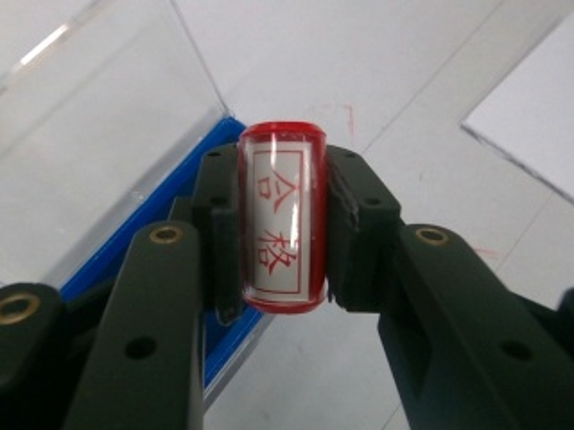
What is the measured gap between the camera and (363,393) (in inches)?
7.29

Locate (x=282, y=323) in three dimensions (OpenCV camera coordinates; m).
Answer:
(-0.003, 0.054, 0.193)

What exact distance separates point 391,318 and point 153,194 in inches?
5.71

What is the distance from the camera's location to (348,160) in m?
0.11

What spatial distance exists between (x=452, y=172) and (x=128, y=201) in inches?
7.15

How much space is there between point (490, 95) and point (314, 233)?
0.644ft

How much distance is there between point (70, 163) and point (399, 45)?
0.21 metres

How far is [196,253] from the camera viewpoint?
0.241 feet

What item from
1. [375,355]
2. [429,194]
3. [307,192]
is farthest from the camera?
[429,194]

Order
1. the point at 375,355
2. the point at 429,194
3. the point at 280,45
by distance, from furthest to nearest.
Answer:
the point at 280,45 → the point at 429,194 → the point at 375,355

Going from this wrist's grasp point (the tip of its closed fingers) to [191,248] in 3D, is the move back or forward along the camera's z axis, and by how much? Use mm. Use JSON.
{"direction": "back", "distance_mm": 33}

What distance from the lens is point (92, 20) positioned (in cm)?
24.7

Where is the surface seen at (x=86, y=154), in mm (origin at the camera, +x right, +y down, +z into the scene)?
(-116, -35, 216)

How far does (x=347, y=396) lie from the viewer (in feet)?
0.60

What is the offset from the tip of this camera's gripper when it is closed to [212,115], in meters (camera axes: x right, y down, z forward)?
(-0.039, -0.055, 0.122)

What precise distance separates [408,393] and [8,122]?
255 mm

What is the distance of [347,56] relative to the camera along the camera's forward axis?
24.9 cm

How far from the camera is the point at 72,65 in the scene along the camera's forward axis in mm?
235

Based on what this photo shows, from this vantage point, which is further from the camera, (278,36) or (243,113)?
(278,36)

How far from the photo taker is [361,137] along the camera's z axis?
0.23m

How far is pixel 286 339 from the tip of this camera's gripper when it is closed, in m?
0.11

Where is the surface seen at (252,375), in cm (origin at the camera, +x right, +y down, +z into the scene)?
(-1.7, 7.7, 18.4)

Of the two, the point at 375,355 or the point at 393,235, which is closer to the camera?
the point at 393,235

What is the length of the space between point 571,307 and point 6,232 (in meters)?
0.24

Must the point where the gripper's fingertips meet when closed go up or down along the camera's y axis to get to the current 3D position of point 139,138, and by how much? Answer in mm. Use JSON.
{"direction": "up", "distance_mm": 40}

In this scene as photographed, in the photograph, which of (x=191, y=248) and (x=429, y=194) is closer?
(x=191, y=248)

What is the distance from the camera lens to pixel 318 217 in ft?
0.33
